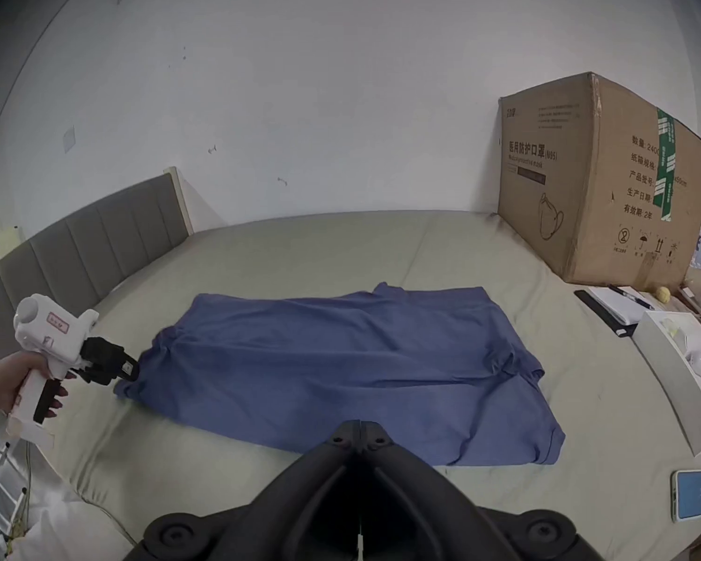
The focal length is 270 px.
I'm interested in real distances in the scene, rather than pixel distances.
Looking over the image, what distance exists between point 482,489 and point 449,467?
0.142 feet

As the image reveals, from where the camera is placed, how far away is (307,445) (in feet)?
0.820

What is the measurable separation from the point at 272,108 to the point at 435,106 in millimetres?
656

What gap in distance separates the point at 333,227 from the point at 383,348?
2.078 ft

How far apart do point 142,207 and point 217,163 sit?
1.317 feet

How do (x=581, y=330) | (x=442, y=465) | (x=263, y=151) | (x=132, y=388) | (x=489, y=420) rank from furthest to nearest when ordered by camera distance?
(x=263, y=151), (x=581, y=330), (x=132, y=388), (x=489, y=420), (x=442, y=465)

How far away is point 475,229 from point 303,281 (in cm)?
59.3

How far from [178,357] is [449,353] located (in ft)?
1.471

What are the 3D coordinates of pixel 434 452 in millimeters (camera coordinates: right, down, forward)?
(87, 174, 225)

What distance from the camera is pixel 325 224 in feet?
3.234

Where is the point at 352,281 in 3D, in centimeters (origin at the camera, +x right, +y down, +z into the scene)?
(0.3, 0.2, 56.4)

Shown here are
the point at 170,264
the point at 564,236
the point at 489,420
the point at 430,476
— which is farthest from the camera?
the point at 170,264

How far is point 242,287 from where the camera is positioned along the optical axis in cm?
60.0

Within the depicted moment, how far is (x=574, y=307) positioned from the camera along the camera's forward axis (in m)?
0.411

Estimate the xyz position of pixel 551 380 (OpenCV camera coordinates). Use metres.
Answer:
(0.282, 0.130, 0.282)

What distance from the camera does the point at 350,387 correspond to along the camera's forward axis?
316 millimetres

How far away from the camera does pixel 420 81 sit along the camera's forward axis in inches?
32.80

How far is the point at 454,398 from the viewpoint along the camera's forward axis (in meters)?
0.283

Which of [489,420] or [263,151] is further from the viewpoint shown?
[263,151]

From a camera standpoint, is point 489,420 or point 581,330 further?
point 581,330

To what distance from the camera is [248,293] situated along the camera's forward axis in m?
0.569

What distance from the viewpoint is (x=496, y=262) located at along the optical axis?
1.951 feet

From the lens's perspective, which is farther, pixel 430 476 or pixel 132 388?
pixel 132 388
